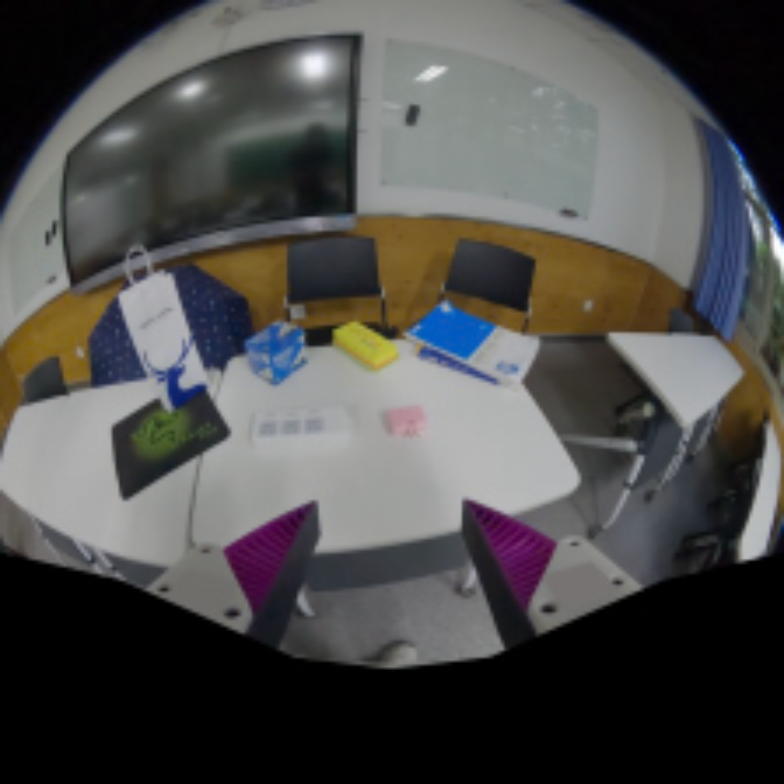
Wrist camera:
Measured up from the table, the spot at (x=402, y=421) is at 0.7 in.
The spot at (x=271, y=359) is 2.8 in above the table.
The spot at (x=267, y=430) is 1.2 in above the table.
